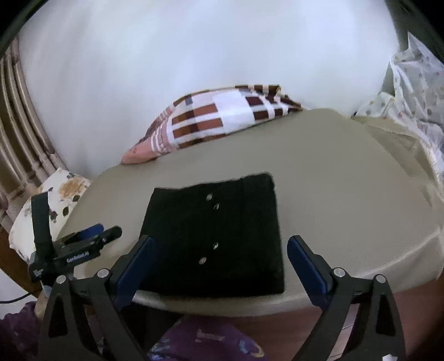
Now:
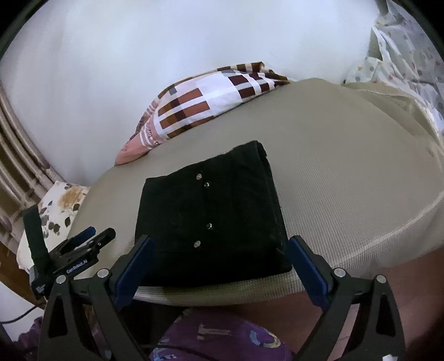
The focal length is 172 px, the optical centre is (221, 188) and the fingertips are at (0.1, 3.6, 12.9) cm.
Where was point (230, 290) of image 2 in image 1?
[228, 305]
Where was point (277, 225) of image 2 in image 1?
[277, 254]
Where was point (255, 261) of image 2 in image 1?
[255, 281]
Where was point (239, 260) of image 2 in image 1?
[240, 279]
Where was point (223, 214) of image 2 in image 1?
[229, 236]
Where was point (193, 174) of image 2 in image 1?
[203, 194]
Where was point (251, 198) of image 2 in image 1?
[256, 226]
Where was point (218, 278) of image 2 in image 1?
[217, 293]
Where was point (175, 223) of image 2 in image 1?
[181, 236]
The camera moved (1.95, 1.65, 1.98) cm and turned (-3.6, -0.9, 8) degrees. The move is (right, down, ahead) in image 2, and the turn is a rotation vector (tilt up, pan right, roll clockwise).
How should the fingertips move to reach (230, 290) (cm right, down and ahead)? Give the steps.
In image 1: (228, 305)
Lens distortion: too large to triangulate
Estimated depth: about 17.6 cm
Right of the camera: about 1.1 cm
Down from the camera: about 12.0 cm
From the fingertips = (right, down, depth) - fingertips = (1.1, 12.0, 17.6) - (0.1, 3.6, 12.9) = (1.0, 8.4, 4.7) cm
Between the fingers? no
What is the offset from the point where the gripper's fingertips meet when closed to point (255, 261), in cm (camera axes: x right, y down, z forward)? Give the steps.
In image 1: (255, 281)
Lens distortion: too large to triangulate
Estimated depth: about 15.9 cm
Right of the camera: about 3.5 cm
Down from the camera: about 7.3 cm
From the fingertips = (right, down, depth) - fingertips = (3.5, 7.3, 15.9) - (0.1, 3.6, 12.9) = (3.4, 3.7, 3.0) cm
Between the fingers? no
